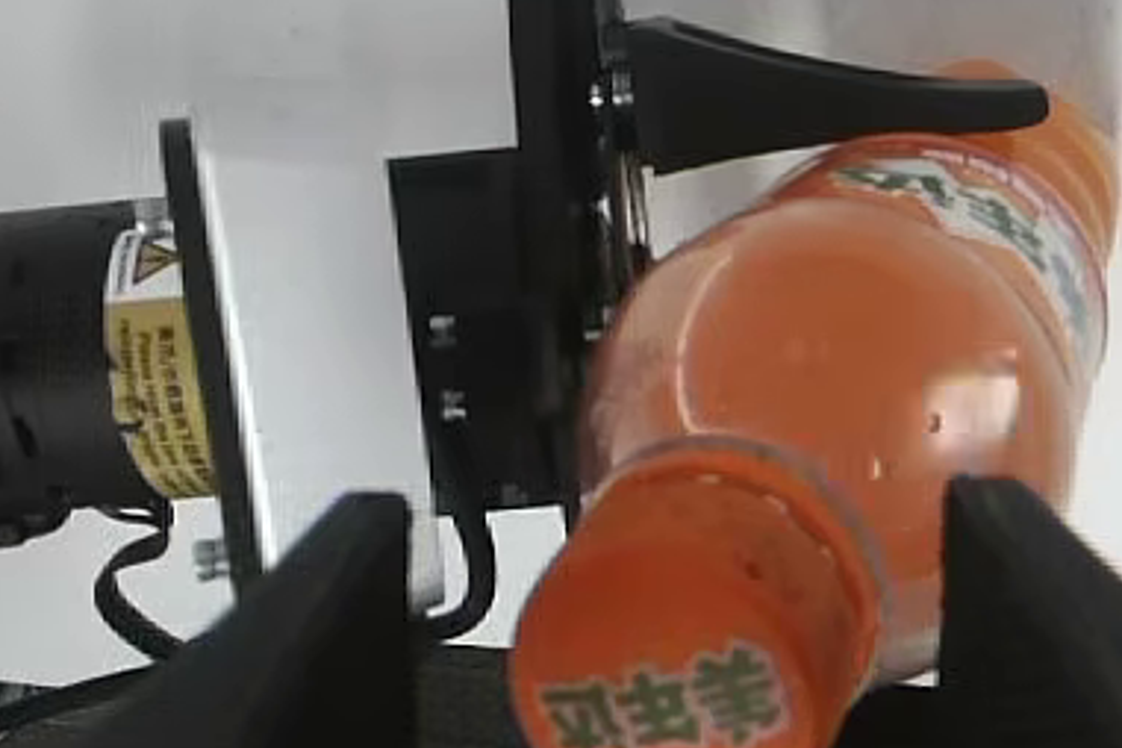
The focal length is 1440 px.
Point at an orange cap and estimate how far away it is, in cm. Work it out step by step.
Pixel: (696, 634)
Edge pixels: (559, 552), (834, 735)
Size in the image = √((834 - 559)² + (735 - 552)²) = 330 px
Physical size ≈ 3.0 cm
Distance = focal length · physical size / size in the image = 1440 · 3.0 / 330 = 13.1 cm
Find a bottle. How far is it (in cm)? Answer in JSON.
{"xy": [879, 337], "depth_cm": 15.9}
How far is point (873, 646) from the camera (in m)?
0.141
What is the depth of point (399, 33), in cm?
39.3
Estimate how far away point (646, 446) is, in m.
0.156
